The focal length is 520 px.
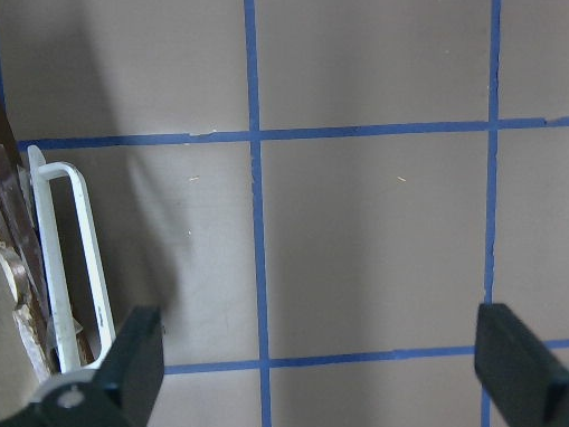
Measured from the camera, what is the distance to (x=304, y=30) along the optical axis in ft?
1.589

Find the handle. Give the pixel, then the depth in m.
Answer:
(93,250), 0.438 m

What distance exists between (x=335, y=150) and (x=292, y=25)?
12.5 cm

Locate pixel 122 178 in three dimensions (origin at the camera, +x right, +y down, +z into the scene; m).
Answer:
(-0.155, -0.034, 0.498)

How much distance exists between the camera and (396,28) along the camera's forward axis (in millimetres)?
490

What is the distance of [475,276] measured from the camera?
544 mm

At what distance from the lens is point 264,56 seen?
1.595ft

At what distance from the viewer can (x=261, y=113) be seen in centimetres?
49.6

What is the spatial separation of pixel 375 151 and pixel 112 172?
0.254m

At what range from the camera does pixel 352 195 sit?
518 mm

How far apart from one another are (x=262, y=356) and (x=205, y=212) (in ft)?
0.525

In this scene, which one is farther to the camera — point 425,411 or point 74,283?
point 425,411

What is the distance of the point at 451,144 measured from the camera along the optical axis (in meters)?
0.516

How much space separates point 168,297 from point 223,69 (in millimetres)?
230

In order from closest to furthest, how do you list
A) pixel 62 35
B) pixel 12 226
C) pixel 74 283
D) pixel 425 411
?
pixel 12 226 < pixel 62 35 < pixel 74 283 < pixel 425 411

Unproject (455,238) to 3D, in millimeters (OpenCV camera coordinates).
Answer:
(174, 25, 535)

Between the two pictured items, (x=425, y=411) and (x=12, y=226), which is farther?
(x=425, y=411)

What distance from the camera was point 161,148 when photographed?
49.6 cm
